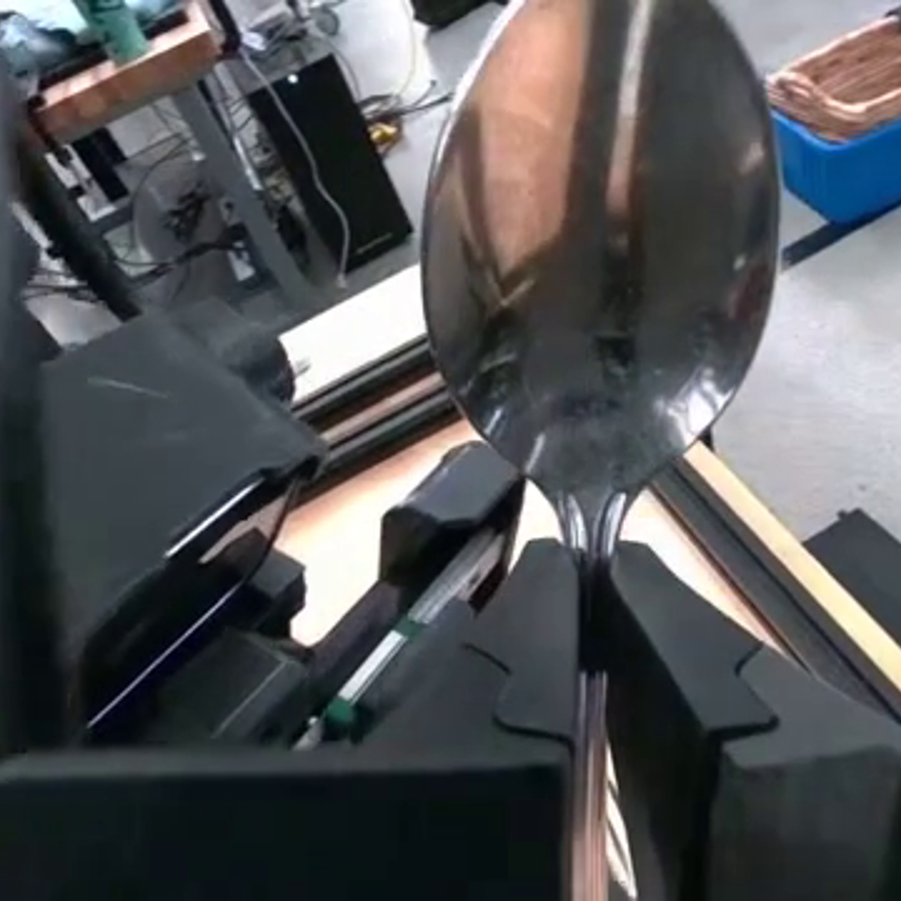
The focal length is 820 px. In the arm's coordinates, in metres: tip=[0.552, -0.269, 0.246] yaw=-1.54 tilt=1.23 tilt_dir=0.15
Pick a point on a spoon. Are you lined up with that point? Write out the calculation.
Spoon: at (601, 251)
Going straight down, the gripper lands at: (581, 589)
Offset right in the image ≈ 0.013 m
Offset up in the image ≈ 0.015 m
Image right, in the arm's axes = (cos(yaw), sin(yaw)) = (cos(-1.54), sin(-1.54)) = (0.031, -1.000)
Image up, in the arm's axes = (-sin(yaw), cos(yaw)) = (1.000, 0.031)
Move = offset right × image right + offset up × image up = 0.013 × (0.031, -1.000) + 0.015 × (1.000, 0.031) = (0.015, -0.013) m
New position = tip + move = (0.552, -0.269) + (0.015, -0.013) = (0.567, -0.282) m
Length of the move = √(0.015² + (-0.013)²) = 0.01985 m
Lined up (within 0.02 m)? 0.01985 < 0.02, so yes
